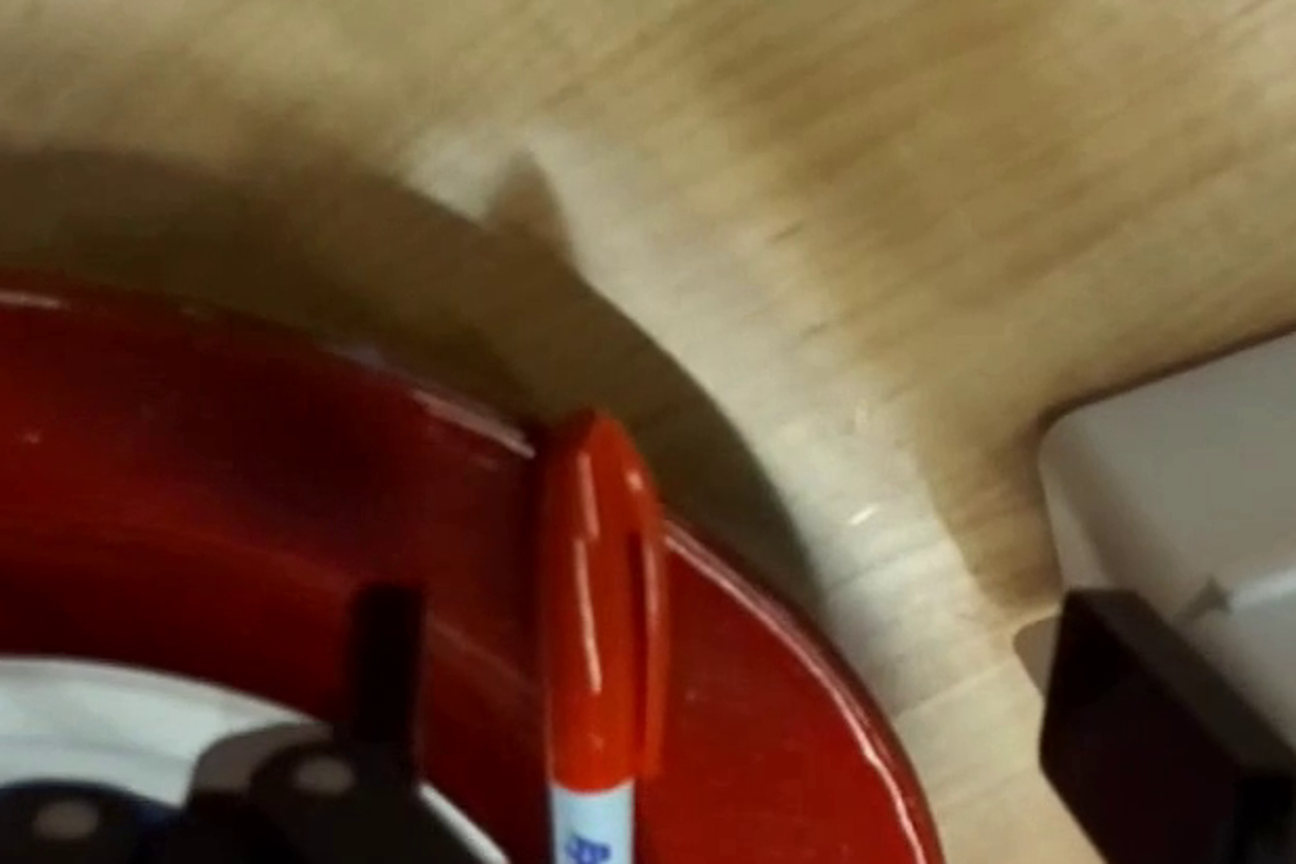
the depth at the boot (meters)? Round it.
Can't see any boot
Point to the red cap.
column 605, row 607
